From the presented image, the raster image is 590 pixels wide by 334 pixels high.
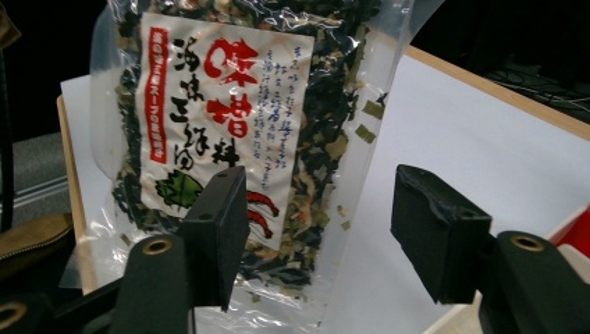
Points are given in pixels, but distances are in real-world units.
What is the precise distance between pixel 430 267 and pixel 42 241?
0.401 m

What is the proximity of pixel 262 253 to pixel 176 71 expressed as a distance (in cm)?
11.6

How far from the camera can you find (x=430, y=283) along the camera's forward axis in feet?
0.255

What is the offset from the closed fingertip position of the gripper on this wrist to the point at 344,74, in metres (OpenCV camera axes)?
(0.015, -0.051, 0.031)

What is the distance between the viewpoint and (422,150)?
0.341 meters

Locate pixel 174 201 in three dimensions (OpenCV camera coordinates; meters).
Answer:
(-0.076, 0.022, 0.192)

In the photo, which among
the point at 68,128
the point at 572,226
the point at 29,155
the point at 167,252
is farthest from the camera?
the point at 29,155

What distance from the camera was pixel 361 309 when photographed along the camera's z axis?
215 mm

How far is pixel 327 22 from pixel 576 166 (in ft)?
1.126

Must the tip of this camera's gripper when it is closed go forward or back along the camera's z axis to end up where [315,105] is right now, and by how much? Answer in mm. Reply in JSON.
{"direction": "forward", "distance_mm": 37}

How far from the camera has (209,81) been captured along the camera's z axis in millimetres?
162

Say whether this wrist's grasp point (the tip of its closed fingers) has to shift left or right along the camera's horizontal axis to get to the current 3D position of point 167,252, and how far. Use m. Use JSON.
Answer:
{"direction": "left", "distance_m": 0.035}

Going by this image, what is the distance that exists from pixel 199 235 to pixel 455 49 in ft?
5.687

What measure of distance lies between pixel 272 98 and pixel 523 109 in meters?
0.409

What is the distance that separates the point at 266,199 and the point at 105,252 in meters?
0.180

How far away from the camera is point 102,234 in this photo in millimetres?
270

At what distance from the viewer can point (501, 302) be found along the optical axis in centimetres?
6.1

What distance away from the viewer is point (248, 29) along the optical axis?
14.7 centimetres

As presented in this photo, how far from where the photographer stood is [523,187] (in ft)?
0.983

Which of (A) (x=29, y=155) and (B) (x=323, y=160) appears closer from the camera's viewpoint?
(B) (x=323, y=160)

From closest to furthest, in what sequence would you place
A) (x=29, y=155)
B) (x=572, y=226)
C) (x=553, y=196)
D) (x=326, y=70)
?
1. (x=326, y=70)
2. (x=572, y=226)
3. (x=553, y=196)
4. (x=29, y=155)

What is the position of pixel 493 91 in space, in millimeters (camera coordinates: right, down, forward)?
(298, -114, 450)

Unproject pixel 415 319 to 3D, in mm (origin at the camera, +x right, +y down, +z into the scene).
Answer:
(85, 107, 210)

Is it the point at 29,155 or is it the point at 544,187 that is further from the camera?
the point at 29,155

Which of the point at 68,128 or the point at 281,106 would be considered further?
the point at 68,128

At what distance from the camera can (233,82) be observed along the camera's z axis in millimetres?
158

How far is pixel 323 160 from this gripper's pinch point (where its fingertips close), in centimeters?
4.7
